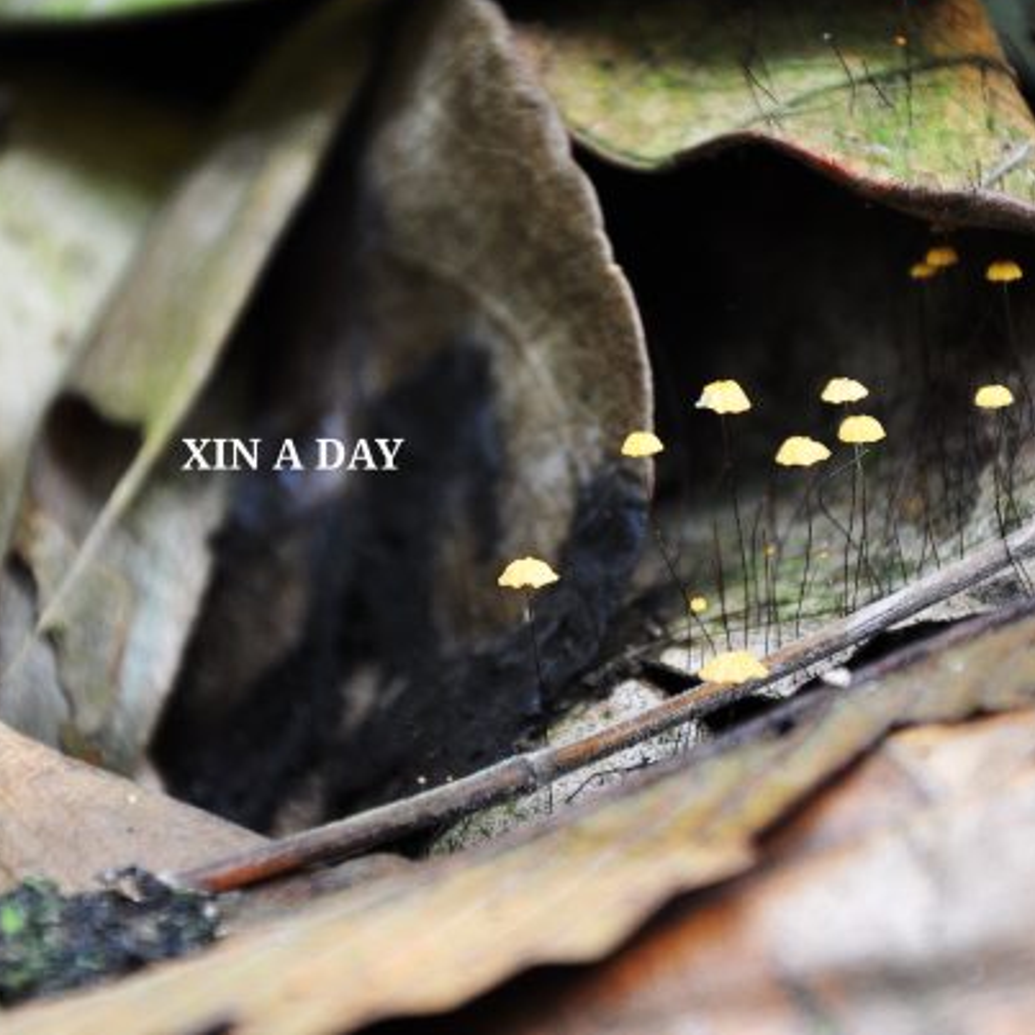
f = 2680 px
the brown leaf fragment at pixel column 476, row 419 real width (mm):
33
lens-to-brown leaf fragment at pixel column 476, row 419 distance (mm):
214
